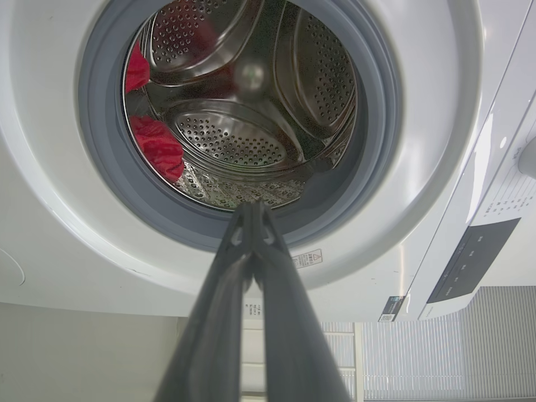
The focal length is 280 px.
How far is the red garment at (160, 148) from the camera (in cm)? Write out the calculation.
Real size: about 12.6 cm
Edge pixels: (138, 117), (180, 175)
Size in the image = sqrt((180 - 138)^2 + (175 - 117)^2) = 72 px
Depth = focal length * real size / size in the image = 280 * 12.6 / 72 = 49.0 cm
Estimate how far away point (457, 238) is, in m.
0.35
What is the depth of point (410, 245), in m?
0.36
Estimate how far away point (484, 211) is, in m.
0.33
